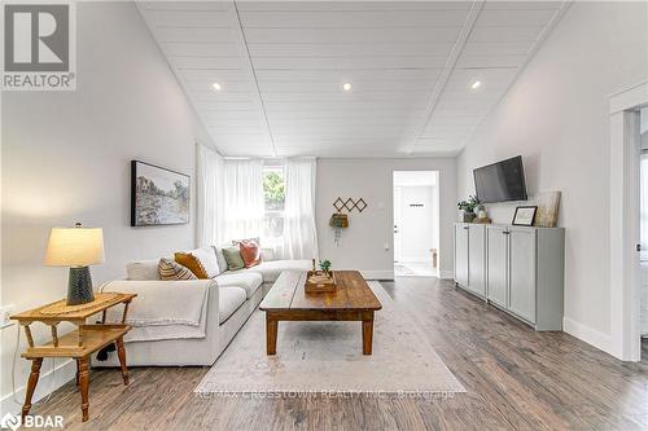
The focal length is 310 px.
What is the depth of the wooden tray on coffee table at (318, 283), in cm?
315.0
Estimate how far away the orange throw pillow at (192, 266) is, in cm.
333.8
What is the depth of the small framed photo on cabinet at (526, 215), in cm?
386.1
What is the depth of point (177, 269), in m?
2.898
